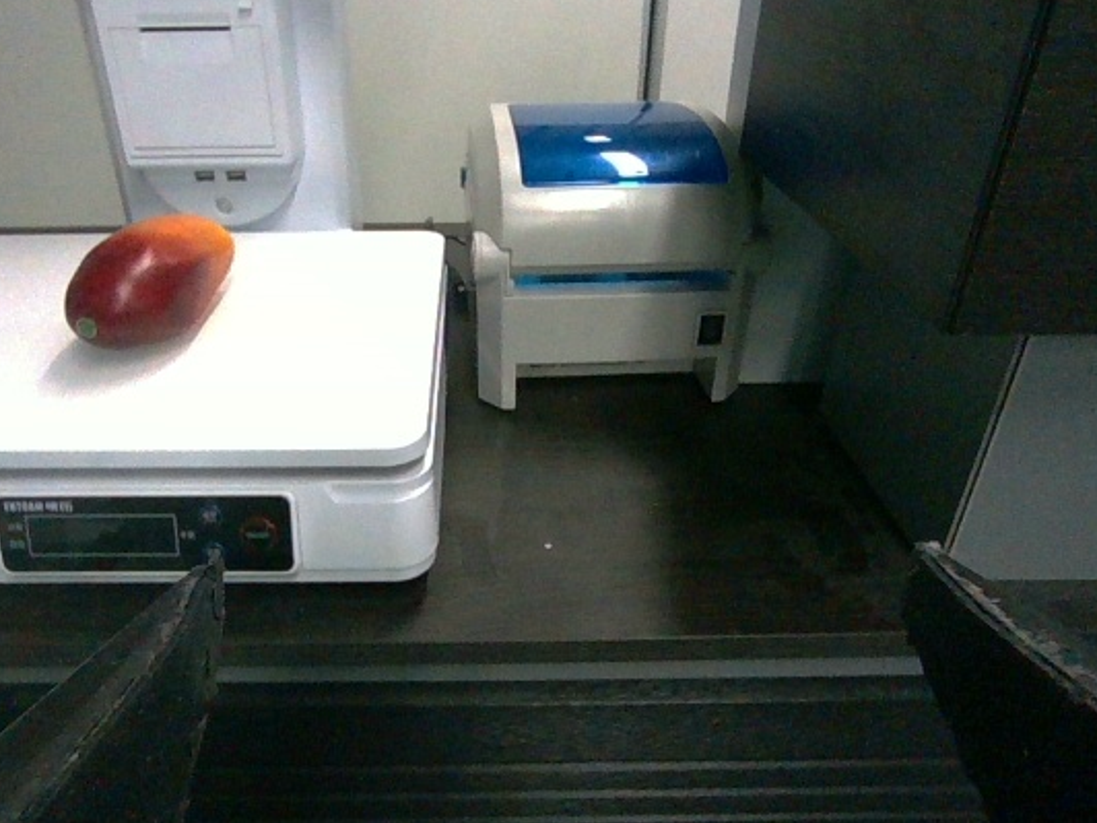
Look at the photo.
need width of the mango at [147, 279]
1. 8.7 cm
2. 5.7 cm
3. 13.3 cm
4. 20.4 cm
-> 1.
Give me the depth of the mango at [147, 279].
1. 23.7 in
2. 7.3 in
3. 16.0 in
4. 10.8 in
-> 3.
